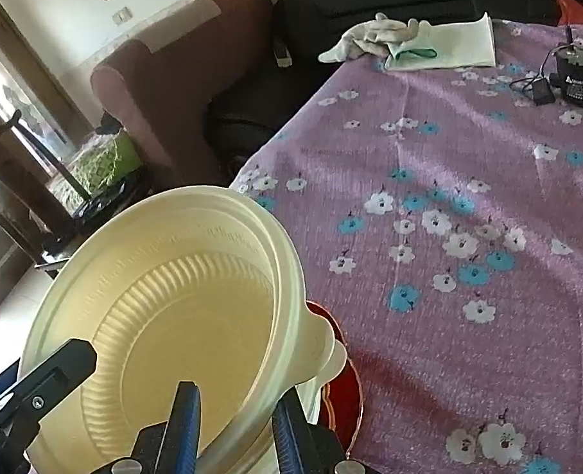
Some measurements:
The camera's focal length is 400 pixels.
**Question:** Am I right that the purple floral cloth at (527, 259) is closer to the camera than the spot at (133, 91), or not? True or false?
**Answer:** true

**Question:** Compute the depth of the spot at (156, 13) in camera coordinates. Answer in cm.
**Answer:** 205.9 cm

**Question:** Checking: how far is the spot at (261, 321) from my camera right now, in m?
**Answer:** 0.166 m

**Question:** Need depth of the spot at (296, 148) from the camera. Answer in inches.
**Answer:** 17.6 in

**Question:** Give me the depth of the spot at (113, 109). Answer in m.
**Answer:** 1.273 m

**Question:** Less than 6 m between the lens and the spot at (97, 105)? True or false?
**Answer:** true

